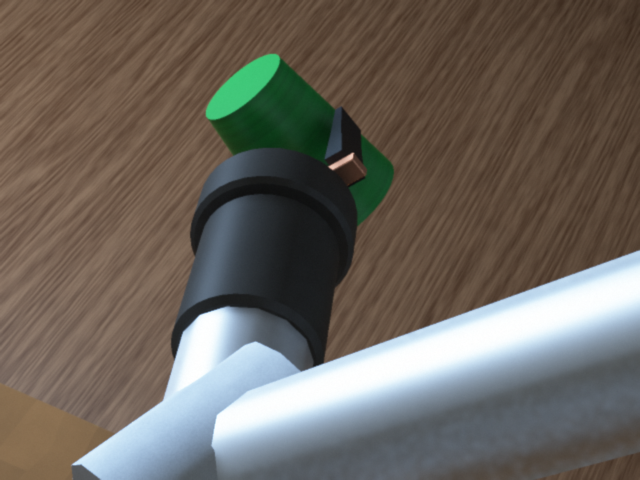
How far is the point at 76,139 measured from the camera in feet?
8.465

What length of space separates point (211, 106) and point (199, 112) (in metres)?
2.020

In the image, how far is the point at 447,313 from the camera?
2219 mm

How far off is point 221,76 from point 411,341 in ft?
7.777

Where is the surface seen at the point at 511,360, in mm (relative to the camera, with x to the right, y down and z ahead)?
(58, 36, 358)

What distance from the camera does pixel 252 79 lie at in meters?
0.621

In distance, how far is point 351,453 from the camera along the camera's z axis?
0.389m

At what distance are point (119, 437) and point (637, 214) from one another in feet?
6.802

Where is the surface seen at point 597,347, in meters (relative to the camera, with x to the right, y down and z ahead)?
(0.080, 0.031, 0.342)

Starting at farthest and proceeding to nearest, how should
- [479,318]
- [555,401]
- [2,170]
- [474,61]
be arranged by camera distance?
[474,61] > [2,170] > [479,318] > [555,401]

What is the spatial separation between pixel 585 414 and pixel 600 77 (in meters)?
2.429

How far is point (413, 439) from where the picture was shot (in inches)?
14.81

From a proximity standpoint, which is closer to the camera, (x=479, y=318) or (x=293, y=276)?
(x=479, y=318)

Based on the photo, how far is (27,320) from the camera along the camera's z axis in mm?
2235

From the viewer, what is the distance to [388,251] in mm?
2330

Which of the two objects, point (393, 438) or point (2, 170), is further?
point (2, 170)

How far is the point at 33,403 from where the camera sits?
0.968 m

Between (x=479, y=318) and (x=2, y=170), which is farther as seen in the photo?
(x=2, y=170)

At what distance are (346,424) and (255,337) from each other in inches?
3.89

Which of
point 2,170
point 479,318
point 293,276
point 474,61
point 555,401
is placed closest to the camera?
point 555,401

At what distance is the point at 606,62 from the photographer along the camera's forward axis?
2.710 metres

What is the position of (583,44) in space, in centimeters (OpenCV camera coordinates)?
(61.1, -45.3, 275.8)

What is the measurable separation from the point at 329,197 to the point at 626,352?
24.0cm
